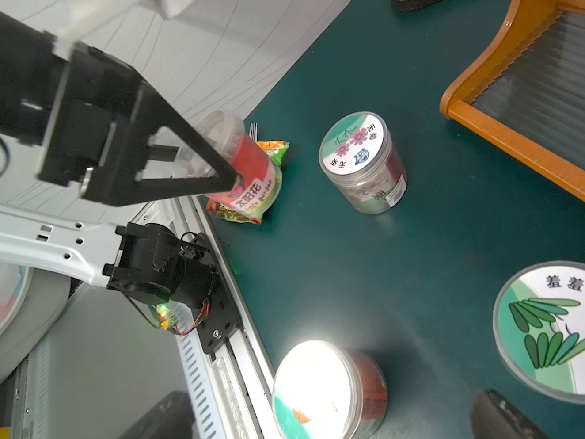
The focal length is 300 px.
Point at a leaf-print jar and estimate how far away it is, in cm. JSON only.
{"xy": [359, 158], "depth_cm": 32.2}
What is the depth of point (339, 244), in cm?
40.2
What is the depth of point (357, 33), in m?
0.56
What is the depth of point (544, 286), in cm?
20.7
